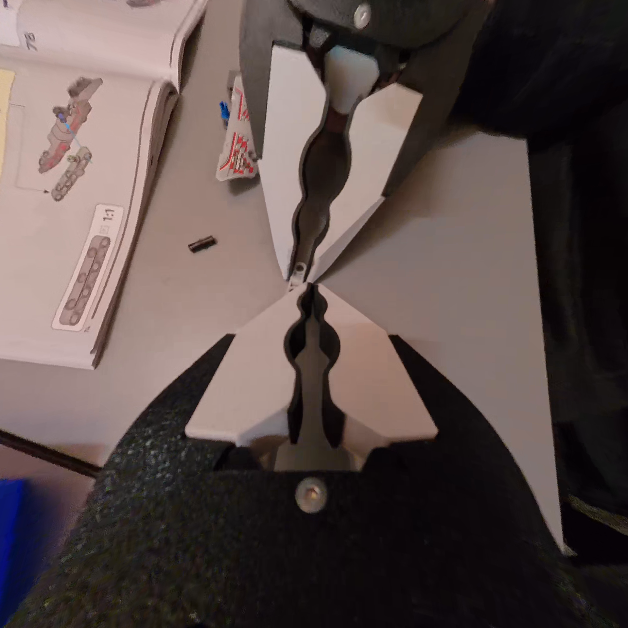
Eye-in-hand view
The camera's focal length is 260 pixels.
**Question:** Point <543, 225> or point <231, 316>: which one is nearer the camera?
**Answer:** point <231, 316>

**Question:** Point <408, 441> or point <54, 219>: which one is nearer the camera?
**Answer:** point <408, 441>

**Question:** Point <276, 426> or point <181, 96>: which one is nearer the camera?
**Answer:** point <276, 426>

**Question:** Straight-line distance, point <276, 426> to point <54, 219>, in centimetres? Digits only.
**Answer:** 19.5

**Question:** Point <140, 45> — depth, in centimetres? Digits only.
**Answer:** 18.3

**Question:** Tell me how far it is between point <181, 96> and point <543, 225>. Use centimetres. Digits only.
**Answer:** 28.4

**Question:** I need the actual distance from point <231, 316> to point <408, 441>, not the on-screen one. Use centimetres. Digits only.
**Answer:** 12.3

